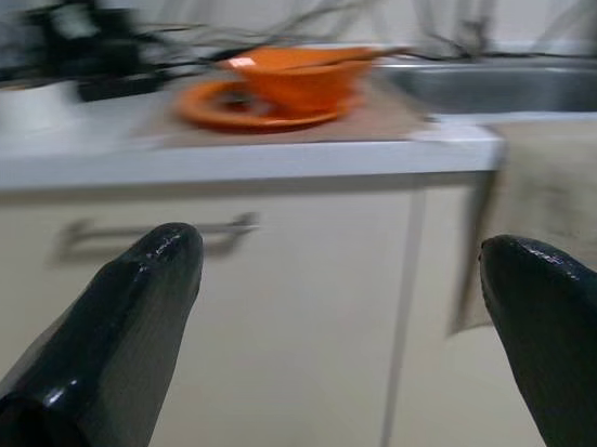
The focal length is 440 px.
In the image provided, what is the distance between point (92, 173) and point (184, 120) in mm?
130

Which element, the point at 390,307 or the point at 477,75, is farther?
the point at 477,75

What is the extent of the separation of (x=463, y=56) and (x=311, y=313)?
67.6cm

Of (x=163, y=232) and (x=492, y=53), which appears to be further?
(x=492, y=53)

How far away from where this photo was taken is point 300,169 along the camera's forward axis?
451 millimetres

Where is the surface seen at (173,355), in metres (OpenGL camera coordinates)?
(-0.025, -0.026, -0.089)

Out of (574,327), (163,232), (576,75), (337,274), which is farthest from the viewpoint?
(576,75)

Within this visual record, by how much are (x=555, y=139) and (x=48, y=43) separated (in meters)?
0.81

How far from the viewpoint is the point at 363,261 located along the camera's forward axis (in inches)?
20.86

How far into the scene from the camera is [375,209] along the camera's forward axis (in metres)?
0.49

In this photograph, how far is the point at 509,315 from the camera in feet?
0.29

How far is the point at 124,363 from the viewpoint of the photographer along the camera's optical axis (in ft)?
0.21

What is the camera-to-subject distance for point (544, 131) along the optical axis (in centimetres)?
45.3

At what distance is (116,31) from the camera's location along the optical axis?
0.78 metres

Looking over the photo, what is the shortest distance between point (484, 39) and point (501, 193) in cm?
55.0

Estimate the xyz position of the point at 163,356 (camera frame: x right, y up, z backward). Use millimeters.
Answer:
(-24, -24, -81)

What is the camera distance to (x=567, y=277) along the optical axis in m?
0.07

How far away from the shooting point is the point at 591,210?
1.569 ft

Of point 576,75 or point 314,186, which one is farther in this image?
point 576,75

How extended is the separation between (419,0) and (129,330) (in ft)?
3.25

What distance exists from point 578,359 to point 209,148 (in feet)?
1.32

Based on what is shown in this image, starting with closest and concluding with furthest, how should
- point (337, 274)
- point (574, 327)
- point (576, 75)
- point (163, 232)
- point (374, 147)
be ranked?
1. point (574, 327)
2. point (163, 232)
3. point (374, 147)
4. point (337, 274)
5. point (576, 75)

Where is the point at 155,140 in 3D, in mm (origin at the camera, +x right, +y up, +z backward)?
(-149, 87, -460)
